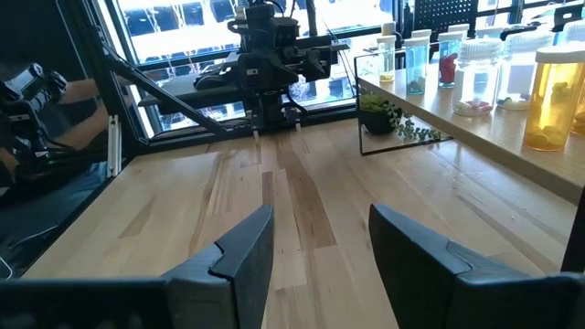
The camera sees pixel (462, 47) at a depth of 0.251 m.
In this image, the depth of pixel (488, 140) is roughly 0.217 m.
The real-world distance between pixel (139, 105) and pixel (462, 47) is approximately 0.679 m.
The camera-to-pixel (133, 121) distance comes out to 0.710 m.
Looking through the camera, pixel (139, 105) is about 0.691 m away.
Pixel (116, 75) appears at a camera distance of 0.661 m.
